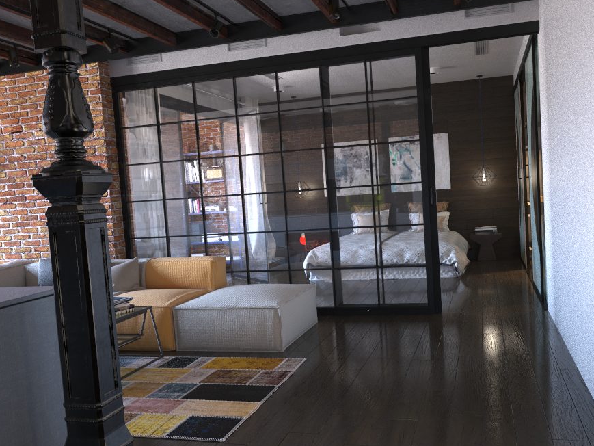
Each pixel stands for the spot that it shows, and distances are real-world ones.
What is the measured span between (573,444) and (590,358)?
683mm

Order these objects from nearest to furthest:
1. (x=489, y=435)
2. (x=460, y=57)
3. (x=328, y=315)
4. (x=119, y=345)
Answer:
(x=489, y=435)
(x=119, y=345)
(x=328, y=315)
(x=460, y=57)

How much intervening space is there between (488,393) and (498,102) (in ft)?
22.2

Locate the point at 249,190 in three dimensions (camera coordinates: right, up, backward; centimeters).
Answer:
(-45, 31, -587)

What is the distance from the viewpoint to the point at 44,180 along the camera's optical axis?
6.74 ft

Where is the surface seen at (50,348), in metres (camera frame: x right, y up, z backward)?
(-0.95, -0.48, -2.34)

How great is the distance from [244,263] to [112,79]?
2303 mm

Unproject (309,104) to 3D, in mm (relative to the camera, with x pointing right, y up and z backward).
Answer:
(121, 1096, -5639)

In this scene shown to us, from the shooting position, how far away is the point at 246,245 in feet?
19.4

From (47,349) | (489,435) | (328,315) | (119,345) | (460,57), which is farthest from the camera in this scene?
(460,57)

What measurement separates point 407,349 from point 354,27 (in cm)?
296

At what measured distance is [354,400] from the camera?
3307 millimetres

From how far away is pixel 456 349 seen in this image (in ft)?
13.8

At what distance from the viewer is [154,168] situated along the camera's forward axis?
6.15m

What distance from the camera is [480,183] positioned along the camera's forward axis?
30.4 ft

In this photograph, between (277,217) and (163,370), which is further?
(277,217)

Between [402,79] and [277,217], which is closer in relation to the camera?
[402,79]

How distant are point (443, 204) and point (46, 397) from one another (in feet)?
25.7

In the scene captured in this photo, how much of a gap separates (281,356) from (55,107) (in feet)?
9.02

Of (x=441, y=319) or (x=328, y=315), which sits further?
(x=328, y=315)

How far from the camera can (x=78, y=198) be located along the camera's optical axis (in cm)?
206

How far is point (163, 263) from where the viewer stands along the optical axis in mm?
5585

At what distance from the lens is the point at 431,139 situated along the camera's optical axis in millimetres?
5367
